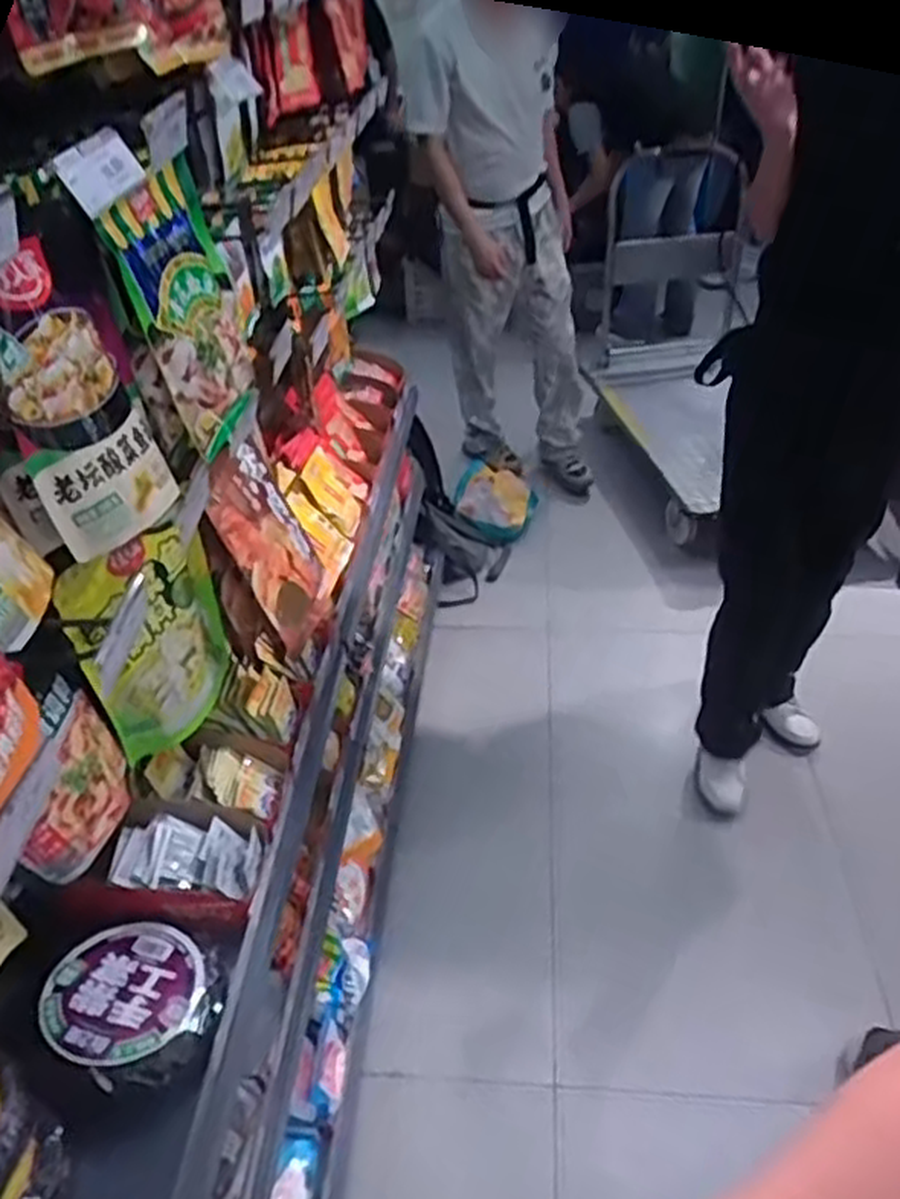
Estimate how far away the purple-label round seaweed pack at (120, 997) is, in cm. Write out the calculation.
Edge pixels: (37, 1004), (224, 1004)
Physical size ≈ 20.4 cm
Size in pixels = 224 - 37 = 187 px
Focal length ≈ 870 px
Depth = focal length · physical size / size in pixels = 870 · 20.4 / 187 = 94.9 cm
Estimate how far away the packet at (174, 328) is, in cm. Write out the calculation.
Edge pixels: (130, 190), (234, 429)
Physical size ≈ 26.1 cm
Size in pixels = √((234 - 130)² + (429 - 190)²) = 261 px
Depth = focal length · physical size / size in pixels = 870 · 26.1 / 261 = 87.0 cm
